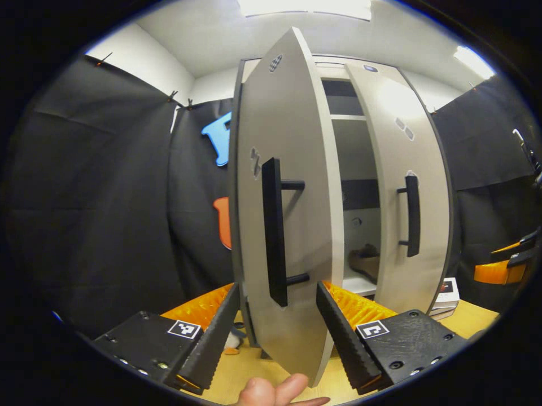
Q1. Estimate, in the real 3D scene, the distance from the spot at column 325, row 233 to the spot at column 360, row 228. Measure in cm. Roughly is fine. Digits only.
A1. 52

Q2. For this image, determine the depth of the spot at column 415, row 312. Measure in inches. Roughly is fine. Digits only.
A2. 2

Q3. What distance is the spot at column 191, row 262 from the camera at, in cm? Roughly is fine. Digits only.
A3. 90

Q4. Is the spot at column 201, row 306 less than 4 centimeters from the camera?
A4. no

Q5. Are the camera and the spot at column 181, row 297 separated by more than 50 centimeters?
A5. yes

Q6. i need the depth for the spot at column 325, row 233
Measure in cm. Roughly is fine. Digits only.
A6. 14

